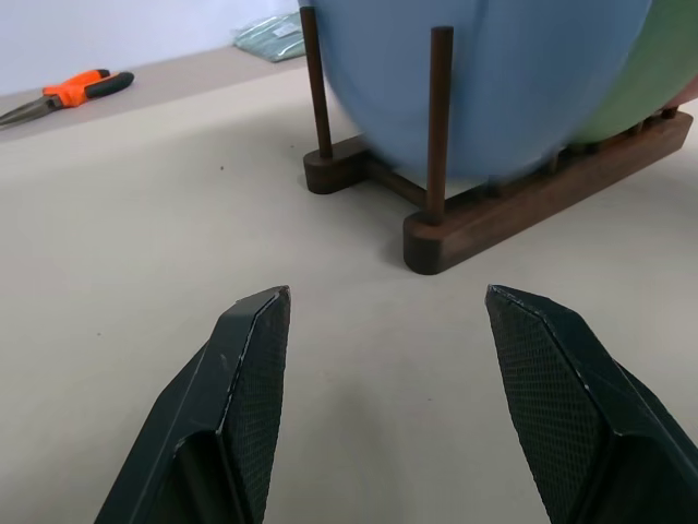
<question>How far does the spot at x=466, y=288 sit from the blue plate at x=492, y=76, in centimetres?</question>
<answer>~8.1 cm</answer>
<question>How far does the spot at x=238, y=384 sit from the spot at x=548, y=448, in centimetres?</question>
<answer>~5.4 cm</answer>
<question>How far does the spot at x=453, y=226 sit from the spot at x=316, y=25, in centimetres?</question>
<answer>~12.5 cm</answer>
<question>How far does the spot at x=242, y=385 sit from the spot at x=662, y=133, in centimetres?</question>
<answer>~28.1 cm</answer>
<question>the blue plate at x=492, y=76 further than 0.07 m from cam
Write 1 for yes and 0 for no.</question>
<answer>1</answer>
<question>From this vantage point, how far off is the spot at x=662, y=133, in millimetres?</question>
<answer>~245 mm</answer>
